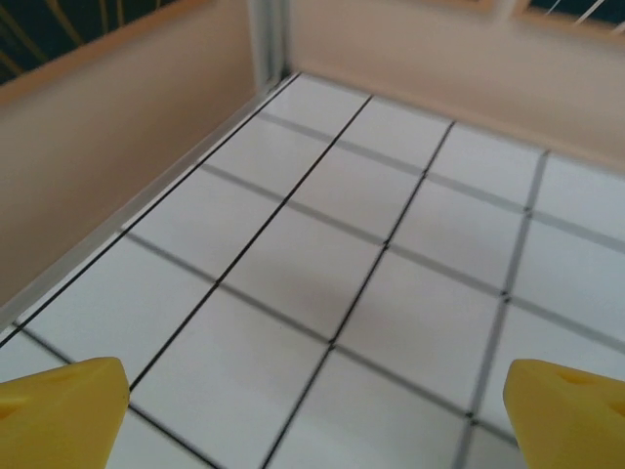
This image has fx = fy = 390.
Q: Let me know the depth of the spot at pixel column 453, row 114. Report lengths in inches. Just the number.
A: 17.3
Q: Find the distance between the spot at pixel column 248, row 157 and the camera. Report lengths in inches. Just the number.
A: 15.3
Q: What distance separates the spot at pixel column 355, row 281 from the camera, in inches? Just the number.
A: 11.8
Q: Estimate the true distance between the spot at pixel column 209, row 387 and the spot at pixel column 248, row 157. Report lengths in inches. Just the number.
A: 8.8
